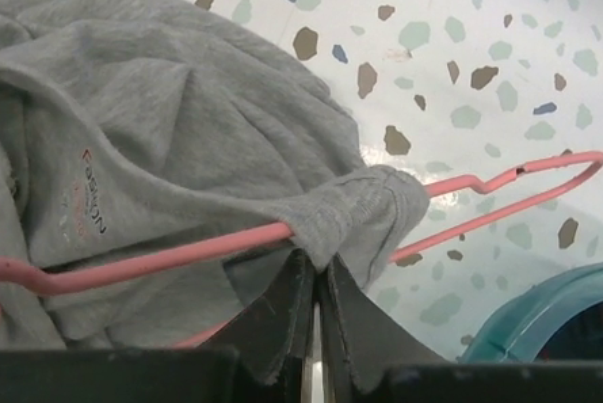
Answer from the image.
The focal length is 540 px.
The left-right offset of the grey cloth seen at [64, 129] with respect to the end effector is 3.8 inches to the left.
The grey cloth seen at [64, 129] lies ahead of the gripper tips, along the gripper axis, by 2.6 inches.
